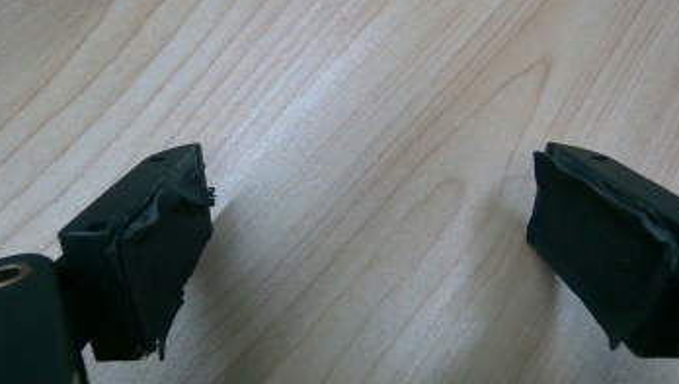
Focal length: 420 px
I'm checking: the point at x=324, y=63 further than 8.8 cm from the camera? Answer: Yes
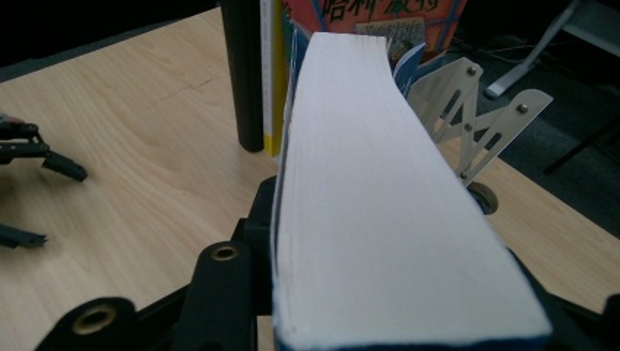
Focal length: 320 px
I'm checking: the point at x=46, y=277 further than 20 cm from the camera? Answer: Yes
